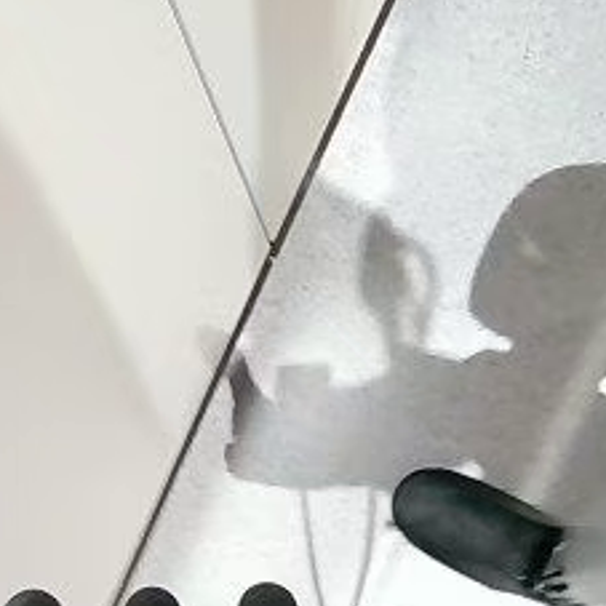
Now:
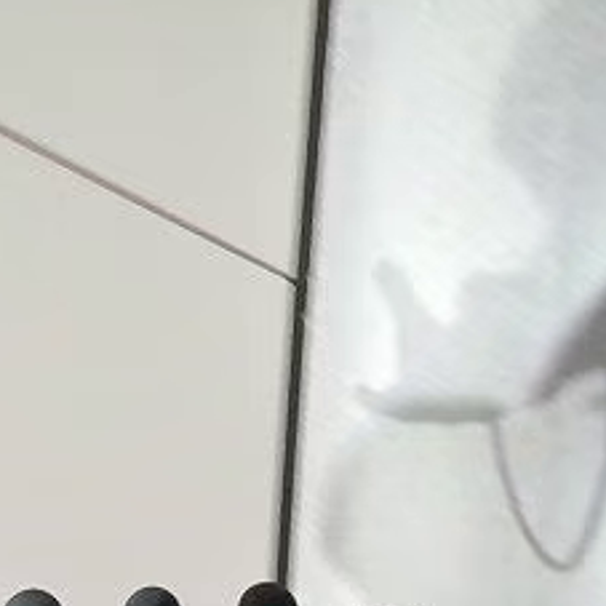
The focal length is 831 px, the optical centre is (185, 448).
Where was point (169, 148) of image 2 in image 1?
[247, 59]
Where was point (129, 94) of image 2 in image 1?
out of view
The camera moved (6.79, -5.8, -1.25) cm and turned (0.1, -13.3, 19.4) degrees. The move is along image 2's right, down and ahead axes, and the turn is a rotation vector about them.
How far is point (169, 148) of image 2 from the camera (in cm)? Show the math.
In image 1: (247, 59)
Lens distortion: small
Without the rotation = (247, 59) rotated by (-0.1, 13.3, -19.4) degrees = (305, 19)
Disparity in x = 305 - 169 = 136 px
Pixels from centre = 305 - 185 = 120 px
Depth = (focal length * move right - pixels from centre * move ahead) / disparity = (831 * 6.79 - 120 * (-1.25)) / 136 = (5642.49 - (-150)) / 136 = 5792.49 / 136 = 42.6 cm
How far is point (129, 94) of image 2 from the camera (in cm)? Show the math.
In image 1: out of view, so can't triangulate
Depth by eye: about 39.1 cm
